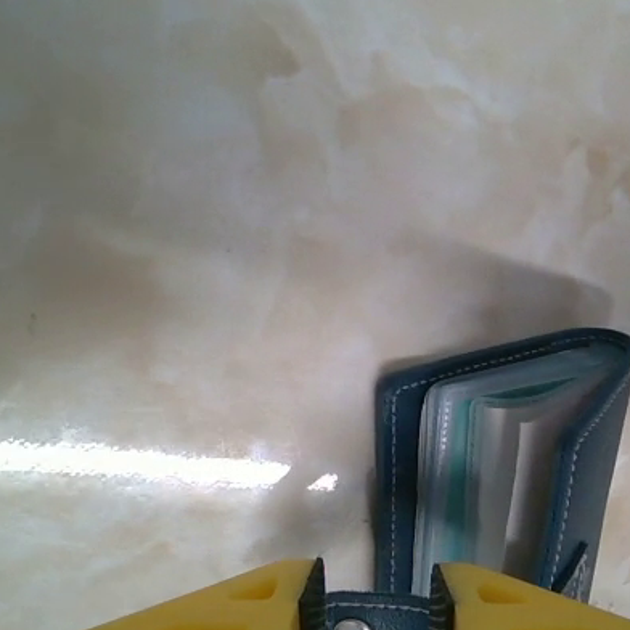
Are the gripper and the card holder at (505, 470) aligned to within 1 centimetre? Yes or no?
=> No
